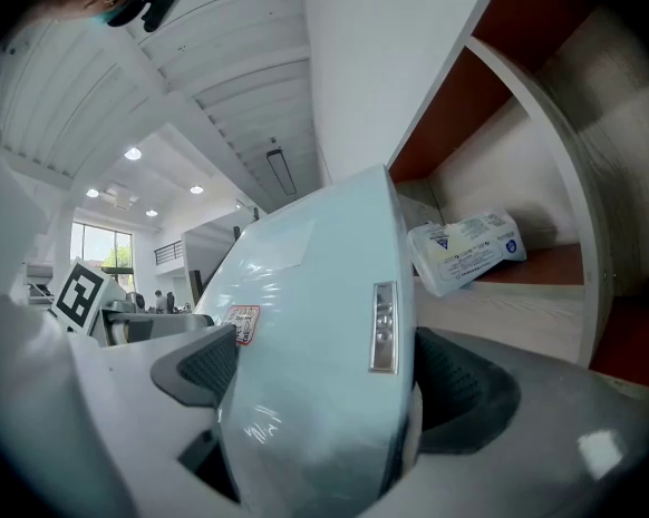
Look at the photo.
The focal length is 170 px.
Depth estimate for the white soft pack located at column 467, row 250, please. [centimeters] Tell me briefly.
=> The camera is 15.6 cm from the white soft pack located at column 467, row 250.
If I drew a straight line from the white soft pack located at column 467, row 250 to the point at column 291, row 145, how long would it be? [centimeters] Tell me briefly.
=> Straight line: 258.0 cm.
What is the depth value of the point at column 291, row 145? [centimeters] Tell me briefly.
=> I'd say 207.7 cm.
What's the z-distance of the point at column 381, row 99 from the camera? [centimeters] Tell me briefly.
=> About 38.9 cm.
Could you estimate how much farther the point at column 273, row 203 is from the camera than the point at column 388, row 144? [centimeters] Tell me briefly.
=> Depth difference is 330.7 cm.
